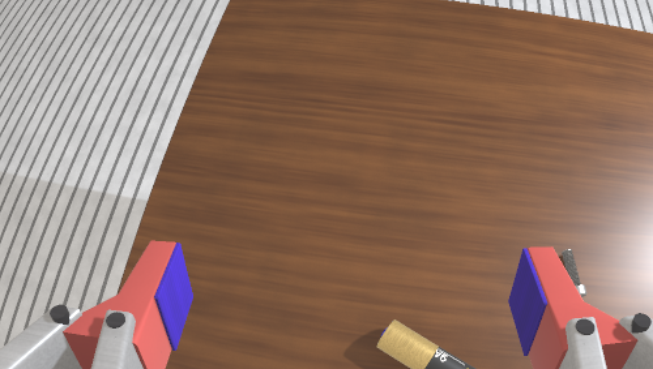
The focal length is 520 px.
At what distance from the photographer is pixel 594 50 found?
16.75 inches

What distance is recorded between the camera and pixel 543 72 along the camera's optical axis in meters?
0.42

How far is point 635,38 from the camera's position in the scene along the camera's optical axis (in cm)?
43.0

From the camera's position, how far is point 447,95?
411mm

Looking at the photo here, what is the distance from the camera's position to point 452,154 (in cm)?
38.5

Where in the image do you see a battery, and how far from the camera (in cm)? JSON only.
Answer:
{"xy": [432, 361], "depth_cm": 29.5}

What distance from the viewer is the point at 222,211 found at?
1.234 feet

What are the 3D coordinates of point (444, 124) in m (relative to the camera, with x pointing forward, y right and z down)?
(0.398, 0.092, -0.047)

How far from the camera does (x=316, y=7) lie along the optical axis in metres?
0.47

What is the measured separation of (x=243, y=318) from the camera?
13.30 inches

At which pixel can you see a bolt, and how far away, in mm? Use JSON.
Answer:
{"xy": [572, 271], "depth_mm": 324}
